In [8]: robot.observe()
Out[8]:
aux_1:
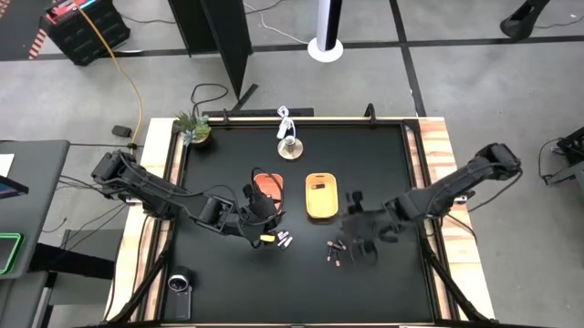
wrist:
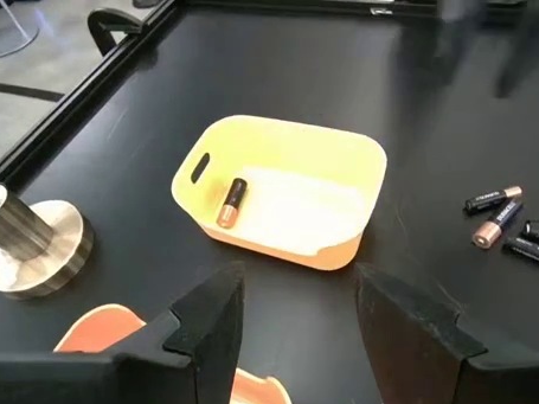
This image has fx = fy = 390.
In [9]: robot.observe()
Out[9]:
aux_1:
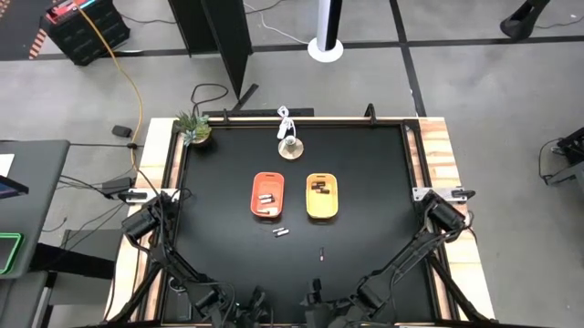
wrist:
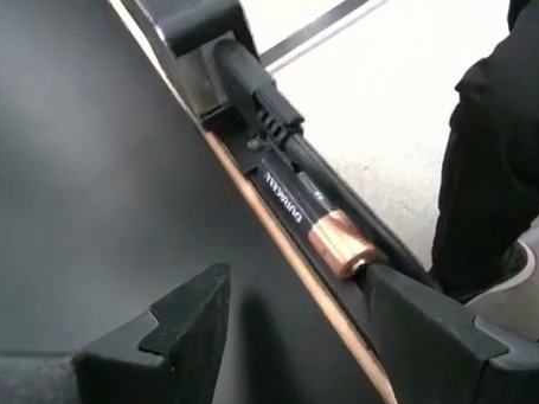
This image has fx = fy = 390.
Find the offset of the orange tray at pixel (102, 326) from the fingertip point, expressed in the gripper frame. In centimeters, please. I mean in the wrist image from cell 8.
12.4 centimeters left, then 10.7 centimeters down, then 12.8 centimeters forward

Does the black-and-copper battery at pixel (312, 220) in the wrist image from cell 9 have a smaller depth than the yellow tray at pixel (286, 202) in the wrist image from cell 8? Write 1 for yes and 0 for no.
1

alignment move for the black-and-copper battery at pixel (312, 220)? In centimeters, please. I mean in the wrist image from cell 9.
0.4 centimeters right, then 1.5 centimeters up

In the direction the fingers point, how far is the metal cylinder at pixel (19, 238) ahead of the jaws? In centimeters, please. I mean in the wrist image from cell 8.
21.4 centimeters

